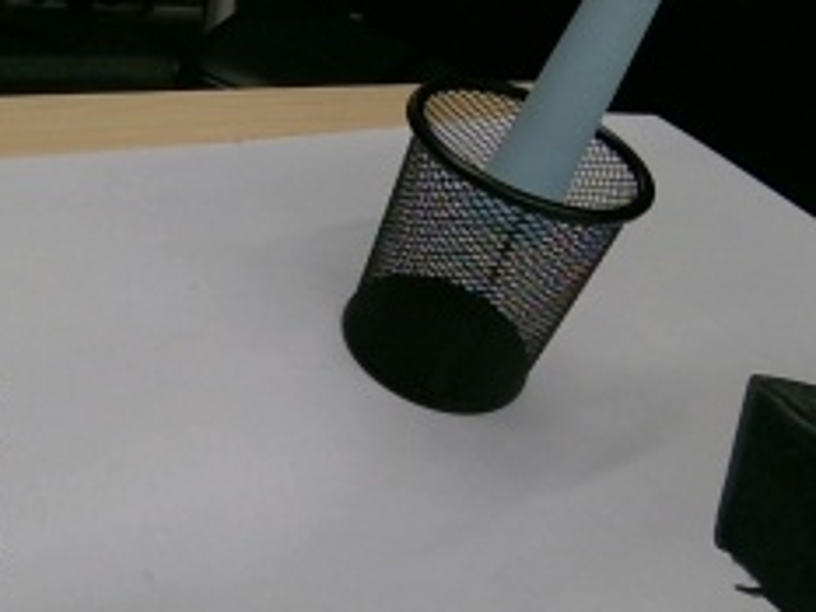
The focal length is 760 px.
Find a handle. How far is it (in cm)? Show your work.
Location: (572, 78)
Edges: (549, 64), (611, 97)
Size in the image = sqrt((611 - 549)^2 + (97 - 64)^2) = 70 px
Physical size ≈ 2.3 cm
Distance from the camera = focal length * physical size / size in the image = 760 * 2.3 / 70 = 25.0 cm
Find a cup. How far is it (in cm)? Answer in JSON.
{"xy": [495, 246], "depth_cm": 25.0}
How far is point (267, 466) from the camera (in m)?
0.264
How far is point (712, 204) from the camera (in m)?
0.516
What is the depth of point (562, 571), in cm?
26.4
